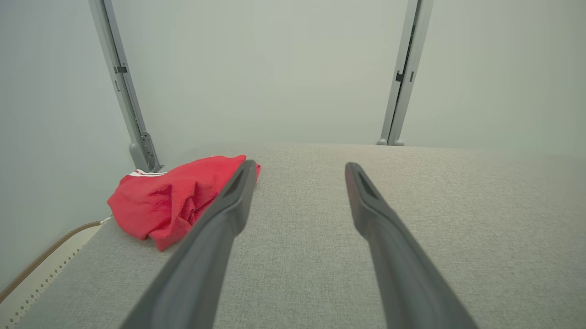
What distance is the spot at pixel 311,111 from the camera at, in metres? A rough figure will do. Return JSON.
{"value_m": 0.86}
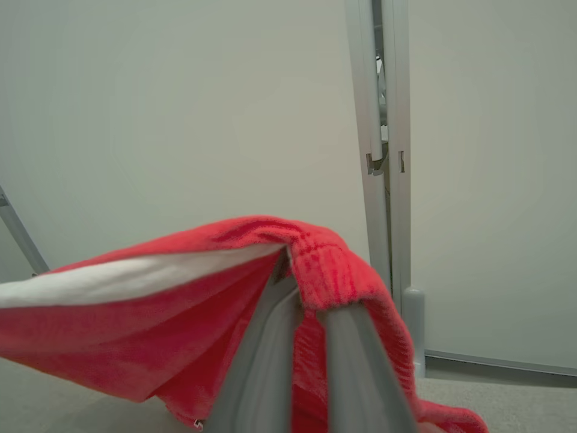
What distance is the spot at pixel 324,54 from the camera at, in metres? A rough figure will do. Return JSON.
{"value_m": 0.45}
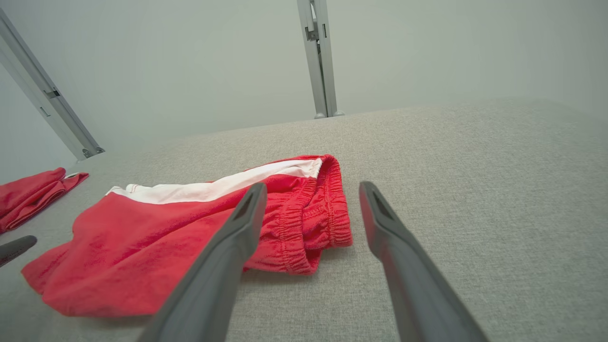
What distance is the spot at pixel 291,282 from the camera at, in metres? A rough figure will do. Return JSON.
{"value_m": 0.20}
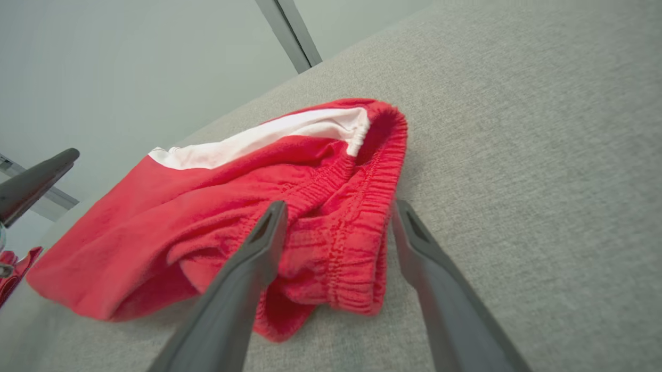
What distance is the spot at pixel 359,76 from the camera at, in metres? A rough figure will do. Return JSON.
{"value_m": 0.26}
